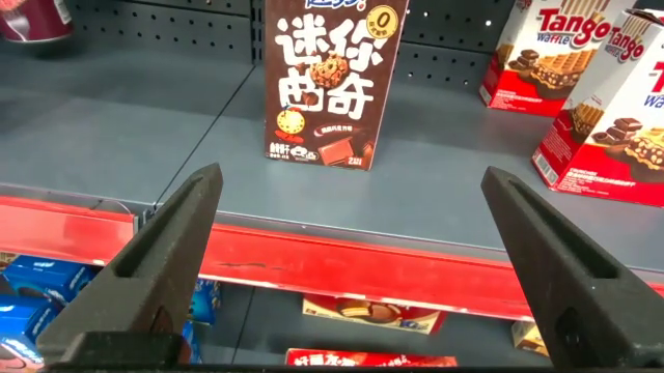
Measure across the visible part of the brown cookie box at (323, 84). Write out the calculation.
Real size: about 8.1 cm
Edges: (266, 84), (388, 85)
Apparent size = sqrt((388 - 266)^2 + (85 - 84)^2) = 122 px
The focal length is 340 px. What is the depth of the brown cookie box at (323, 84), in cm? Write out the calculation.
Distance from the camera = focal length * real size / apparent size = 340 * 8.1 / 122 = 22.6 cm
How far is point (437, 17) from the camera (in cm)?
37.0
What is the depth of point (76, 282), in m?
0.45
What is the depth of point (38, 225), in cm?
22.0
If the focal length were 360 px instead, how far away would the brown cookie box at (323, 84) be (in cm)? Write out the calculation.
Distance from the camera = focal length * real size / apparent size = 360 * 8.1 / 122 = 23.9 cm
